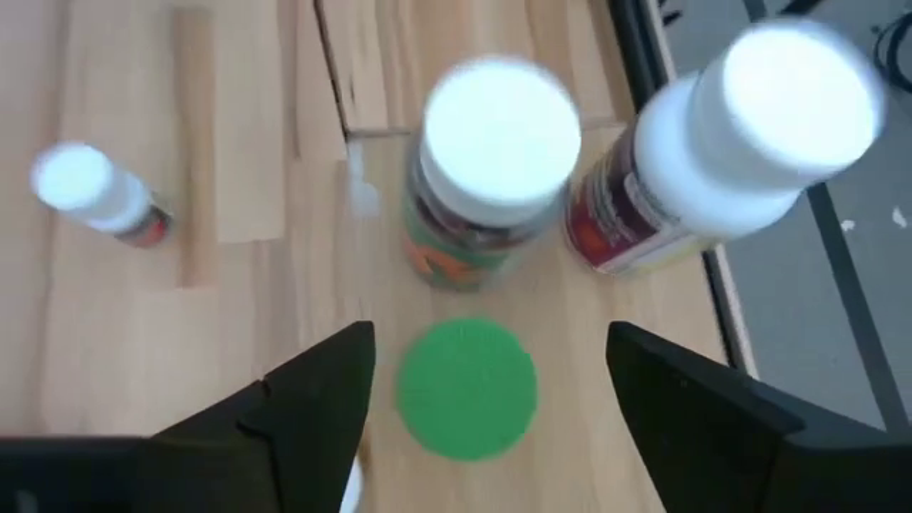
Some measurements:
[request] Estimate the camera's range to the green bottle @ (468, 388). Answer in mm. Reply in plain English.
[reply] Maybe 140 millimeters.
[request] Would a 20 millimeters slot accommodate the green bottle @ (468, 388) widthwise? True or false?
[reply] false
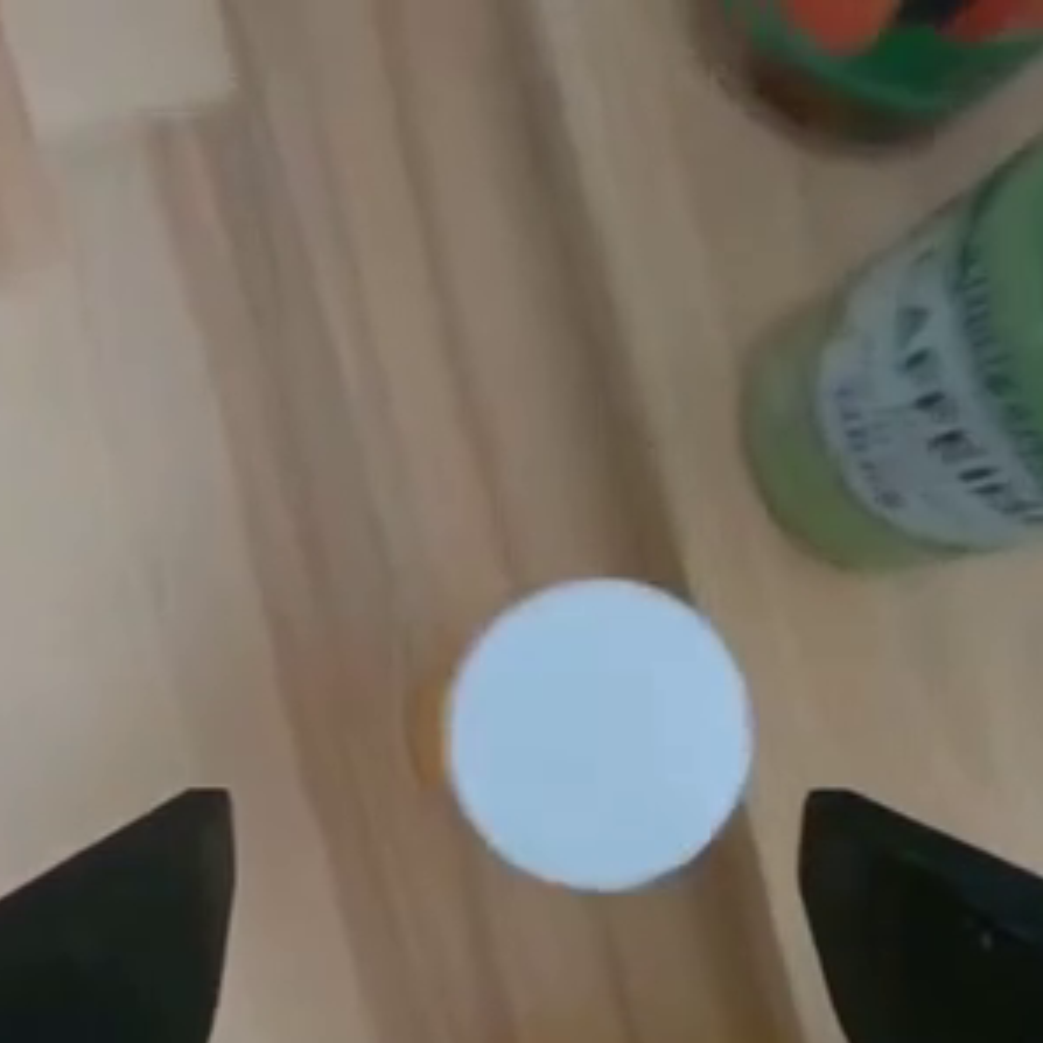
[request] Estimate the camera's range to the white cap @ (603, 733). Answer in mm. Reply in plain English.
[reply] Maybe 161 millimeters.
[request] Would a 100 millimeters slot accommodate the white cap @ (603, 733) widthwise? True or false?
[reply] true
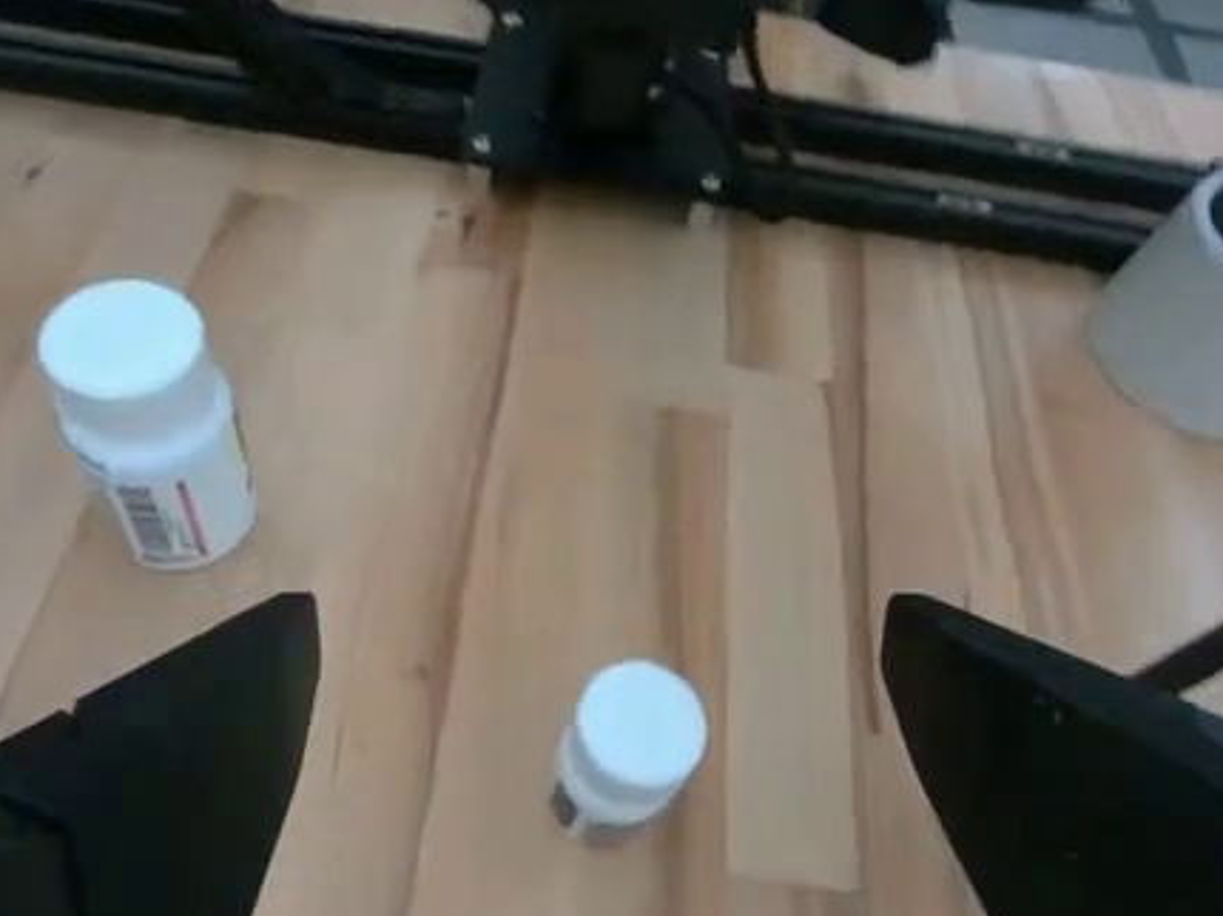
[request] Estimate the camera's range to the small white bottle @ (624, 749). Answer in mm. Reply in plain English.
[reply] Maybe 228 millimeters.
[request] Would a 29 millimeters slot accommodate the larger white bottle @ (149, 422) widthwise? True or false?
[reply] false
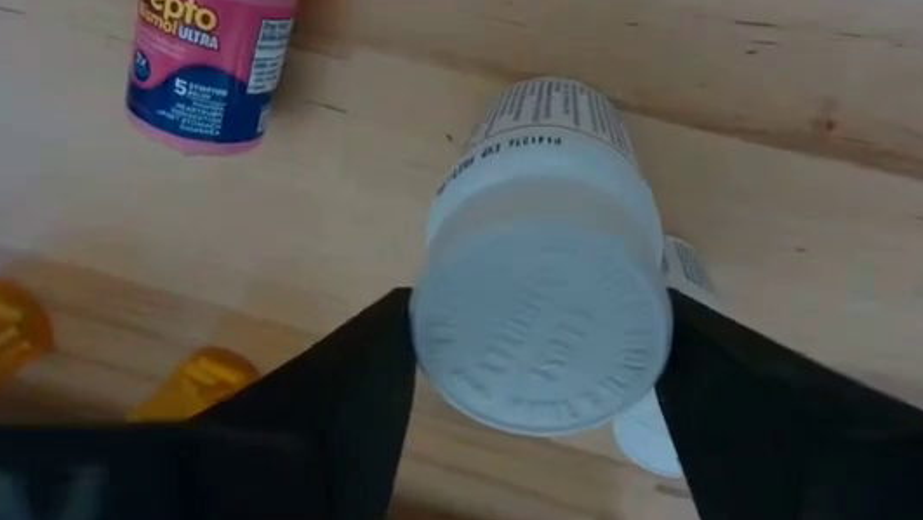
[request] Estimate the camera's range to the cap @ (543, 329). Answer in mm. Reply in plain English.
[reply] Maybe 89 millimeters.
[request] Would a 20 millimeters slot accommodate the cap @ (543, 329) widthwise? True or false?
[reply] false
